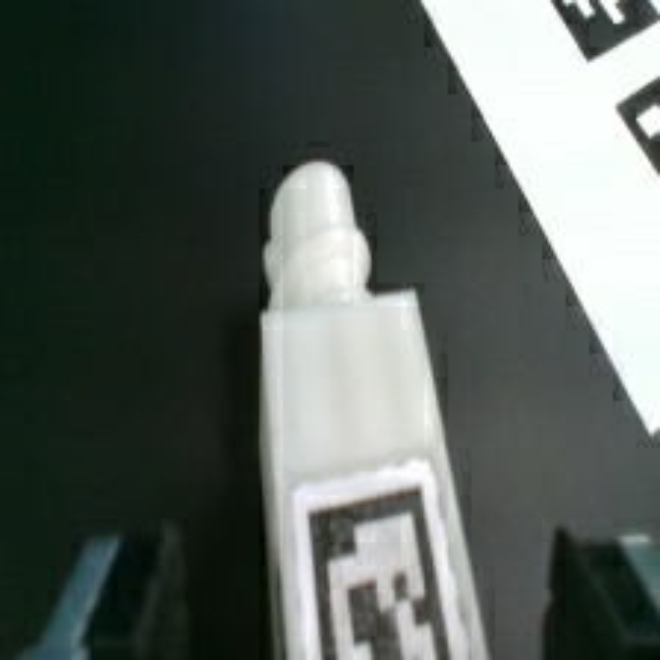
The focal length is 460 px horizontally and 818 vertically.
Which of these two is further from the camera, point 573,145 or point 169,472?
point 573,145

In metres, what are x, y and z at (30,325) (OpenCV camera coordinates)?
(-0.073, 0.000, 0.112)

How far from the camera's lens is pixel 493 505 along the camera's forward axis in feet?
0.38

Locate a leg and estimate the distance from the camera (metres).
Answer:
(349, 413), 0.082 metres

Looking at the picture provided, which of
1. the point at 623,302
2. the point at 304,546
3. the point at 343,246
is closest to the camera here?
the point at 304,546

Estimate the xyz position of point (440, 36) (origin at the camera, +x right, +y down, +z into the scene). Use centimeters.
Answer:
(3.9, -5.9, 17.0)

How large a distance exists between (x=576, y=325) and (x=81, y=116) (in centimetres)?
14.8

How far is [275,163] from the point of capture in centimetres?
14.0

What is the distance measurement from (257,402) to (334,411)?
3.8cm

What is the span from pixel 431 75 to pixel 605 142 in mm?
63

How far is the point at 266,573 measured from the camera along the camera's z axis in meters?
0.10

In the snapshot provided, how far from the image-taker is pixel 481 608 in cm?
10.6

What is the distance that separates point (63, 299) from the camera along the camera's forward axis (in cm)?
11.6

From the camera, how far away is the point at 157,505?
0.10 metres

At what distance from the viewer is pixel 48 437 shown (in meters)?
0.10

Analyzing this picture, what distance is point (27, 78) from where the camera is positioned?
13.7 cm

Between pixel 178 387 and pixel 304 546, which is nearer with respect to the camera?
pixel 304 546

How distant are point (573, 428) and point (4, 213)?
6.03 inches
